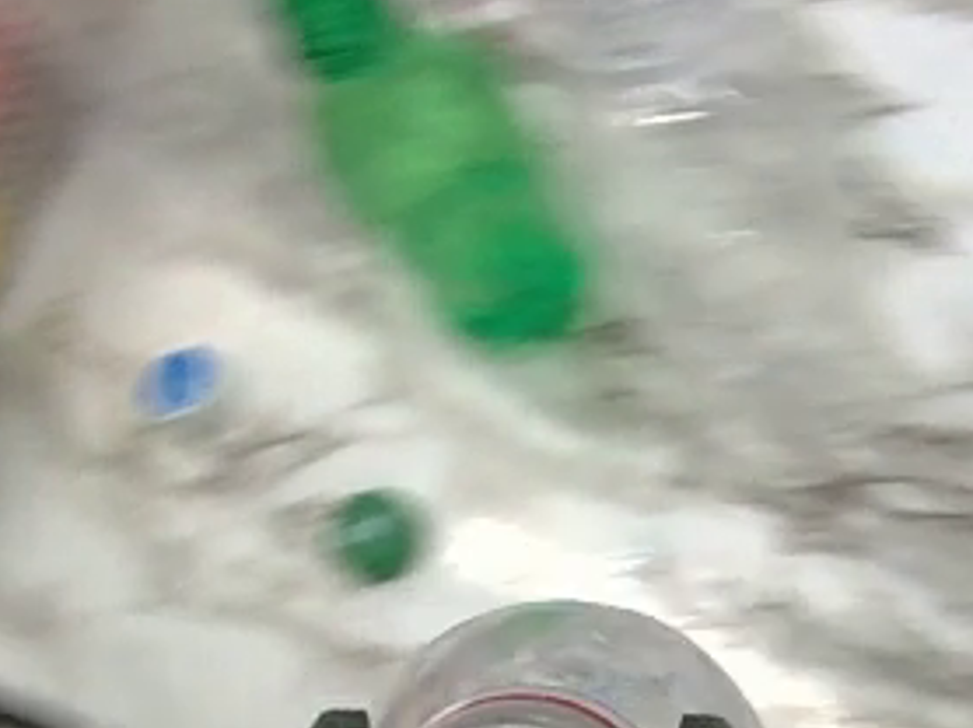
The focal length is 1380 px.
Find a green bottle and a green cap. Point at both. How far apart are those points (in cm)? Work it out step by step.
Green bottle: at (432, 159), depth: about 36.8 cm
Green cap: at (330, 1), depth: about 33.5 cm
Difference in the image plane: about 3.6 cm
Depth difference = 36.8 - 33.5 = 3.3 cm
Straight-line distance = sqrt(difference in the image plane^2 + depth difference^2) = sqrt(3.6^2 + 3.3^2) = 4.9 cm
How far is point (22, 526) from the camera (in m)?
0.512
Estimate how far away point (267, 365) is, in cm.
50.0
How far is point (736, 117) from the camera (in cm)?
47.2
